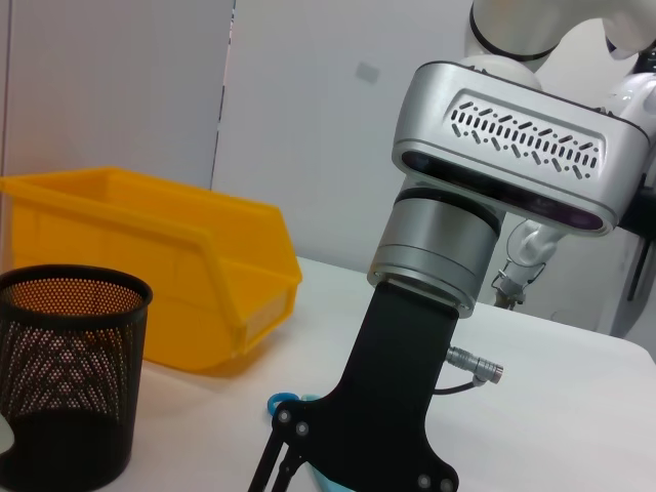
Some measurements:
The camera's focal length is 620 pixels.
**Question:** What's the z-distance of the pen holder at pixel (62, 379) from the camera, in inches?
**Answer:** Estimated at 12.7 inches.

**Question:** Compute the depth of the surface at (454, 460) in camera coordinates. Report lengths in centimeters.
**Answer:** Roughly 44.5 centimeters from the viewpoint.

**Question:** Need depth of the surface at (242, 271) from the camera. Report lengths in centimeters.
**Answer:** The depth is 58.9 centimeters.

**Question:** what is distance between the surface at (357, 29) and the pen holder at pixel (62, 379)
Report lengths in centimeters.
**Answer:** roughly 65.2 centimeters

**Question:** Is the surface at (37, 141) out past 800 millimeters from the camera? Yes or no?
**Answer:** no

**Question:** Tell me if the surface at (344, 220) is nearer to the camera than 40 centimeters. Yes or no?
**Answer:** no

